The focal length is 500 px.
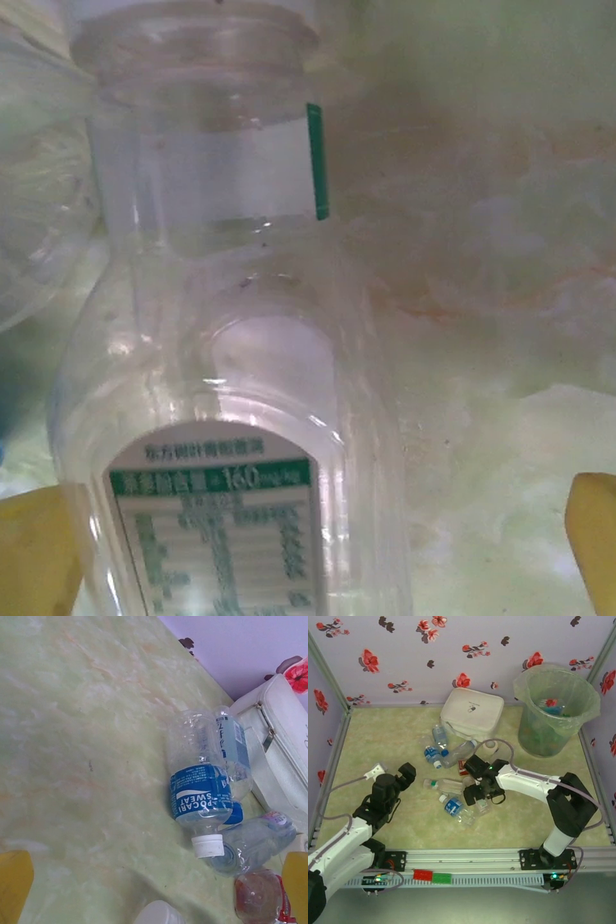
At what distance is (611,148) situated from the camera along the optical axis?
0.11 metres

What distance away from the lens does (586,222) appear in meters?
0.11

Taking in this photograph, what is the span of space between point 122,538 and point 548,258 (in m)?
0.11

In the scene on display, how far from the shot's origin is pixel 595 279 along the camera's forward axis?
118 mm

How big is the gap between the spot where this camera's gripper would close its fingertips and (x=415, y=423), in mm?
45

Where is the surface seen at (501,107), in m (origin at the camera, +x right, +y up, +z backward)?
(0.043, 0.045, -0.109)

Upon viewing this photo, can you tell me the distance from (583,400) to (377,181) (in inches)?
3.02

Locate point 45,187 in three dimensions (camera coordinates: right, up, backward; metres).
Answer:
(-0.063, 0.029, -0.120)

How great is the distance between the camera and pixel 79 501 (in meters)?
0.08

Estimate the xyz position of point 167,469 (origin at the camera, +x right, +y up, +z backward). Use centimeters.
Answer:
(-2.1, -2.5, -7.6)

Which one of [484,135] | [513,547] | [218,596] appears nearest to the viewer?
[218,596]

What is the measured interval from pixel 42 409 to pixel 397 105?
0.12 m

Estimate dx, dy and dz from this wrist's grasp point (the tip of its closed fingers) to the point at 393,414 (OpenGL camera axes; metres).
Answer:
(0.018, 0.009, -0.037)

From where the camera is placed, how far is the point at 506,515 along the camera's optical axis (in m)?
0.14

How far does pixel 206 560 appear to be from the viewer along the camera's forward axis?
0.263ft

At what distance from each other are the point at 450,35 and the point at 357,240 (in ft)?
0.16

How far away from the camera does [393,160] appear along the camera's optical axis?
0.11m

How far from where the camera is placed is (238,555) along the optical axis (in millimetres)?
80

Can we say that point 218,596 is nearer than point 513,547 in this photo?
Yes

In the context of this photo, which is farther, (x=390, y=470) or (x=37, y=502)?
(x=390, y=470)

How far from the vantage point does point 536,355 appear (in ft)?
0.40

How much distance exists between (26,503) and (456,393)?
0.315 ft

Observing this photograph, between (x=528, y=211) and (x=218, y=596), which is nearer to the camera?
(x=218, y=596)

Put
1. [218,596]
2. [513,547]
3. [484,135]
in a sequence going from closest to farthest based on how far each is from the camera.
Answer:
[218,596], [484,135], [513,547]

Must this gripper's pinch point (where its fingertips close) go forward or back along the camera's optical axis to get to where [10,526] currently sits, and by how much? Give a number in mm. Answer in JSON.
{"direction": "back", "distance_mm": 18}

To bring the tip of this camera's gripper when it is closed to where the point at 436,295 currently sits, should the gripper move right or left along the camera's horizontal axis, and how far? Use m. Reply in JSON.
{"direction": "right", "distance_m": 0.028}
